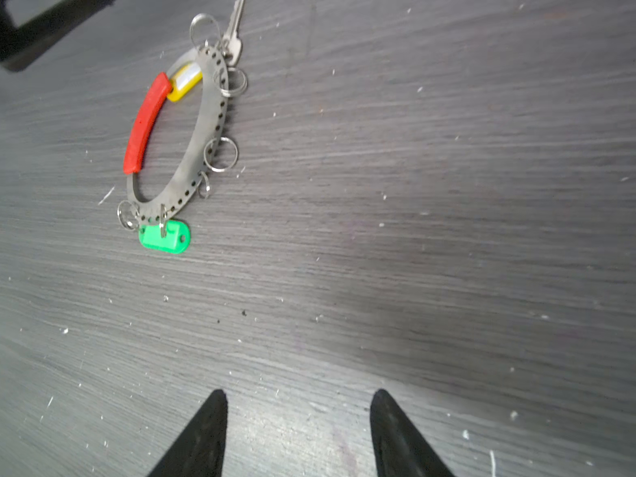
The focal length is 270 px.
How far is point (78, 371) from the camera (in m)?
0.227
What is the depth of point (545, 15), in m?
0.131
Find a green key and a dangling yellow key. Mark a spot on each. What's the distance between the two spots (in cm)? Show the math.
Green key: pixel (175, 242), depth ~ 19.5 cm
Dangling yellow key: pixel (186, 77), depth ~ 21.5 cm
Offset in the image plane ~ 12.3 cm
Depth offset = 21.5 - 19.5 = 2.0 cm
Distance = sqrt(offset in the image plane**2 + depth offset**2) = sqrt(12.3**2 + 2.0**2) = 12.5 cm
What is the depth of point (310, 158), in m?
0.169
